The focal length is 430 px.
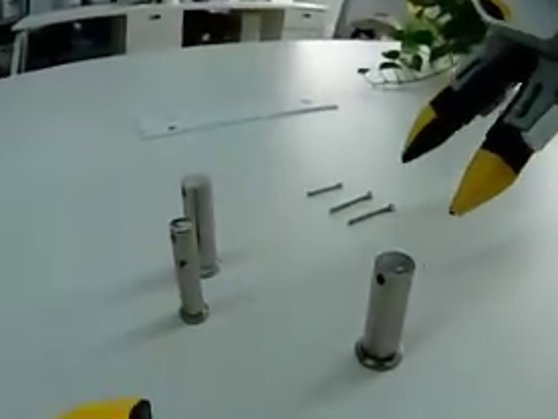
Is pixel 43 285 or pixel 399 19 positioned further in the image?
pixel 399 19

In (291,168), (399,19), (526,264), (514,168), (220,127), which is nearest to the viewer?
(514,168)

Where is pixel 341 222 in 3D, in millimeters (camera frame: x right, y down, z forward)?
(51, 11, 345)

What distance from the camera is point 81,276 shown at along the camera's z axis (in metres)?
0.275

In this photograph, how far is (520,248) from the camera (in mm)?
317

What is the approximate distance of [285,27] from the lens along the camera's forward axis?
10.349 ft

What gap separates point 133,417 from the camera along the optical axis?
96 mm

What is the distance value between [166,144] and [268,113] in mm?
164

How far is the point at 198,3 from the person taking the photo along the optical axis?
3.013 meters

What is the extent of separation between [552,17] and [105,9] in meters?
3.439

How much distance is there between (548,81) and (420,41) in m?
0.612

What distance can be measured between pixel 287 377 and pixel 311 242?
12.6 centimetres

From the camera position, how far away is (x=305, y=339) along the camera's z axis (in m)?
0.235

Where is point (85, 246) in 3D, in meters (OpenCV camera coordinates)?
(-0.151, 0.027, 0.305)

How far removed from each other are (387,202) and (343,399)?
0.217 metres

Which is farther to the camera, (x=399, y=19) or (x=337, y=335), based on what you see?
(x=399, y=19)

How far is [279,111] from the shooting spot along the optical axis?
589 millimetres

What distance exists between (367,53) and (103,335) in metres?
1.103

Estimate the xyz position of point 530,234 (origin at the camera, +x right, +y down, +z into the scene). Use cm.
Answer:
(22.5, 2.2, 33.7)

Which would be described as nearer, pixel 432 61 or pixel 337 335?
pixel 337 335

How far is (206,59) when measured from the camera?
0.907 metres

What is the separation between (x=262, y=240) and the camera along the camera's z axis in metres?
0.320

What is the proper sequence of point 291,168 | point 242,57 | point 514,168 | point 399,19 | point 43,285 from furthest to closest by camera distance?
point 399,19, point 242,57, point 291,168, point 43,285, point 514,168
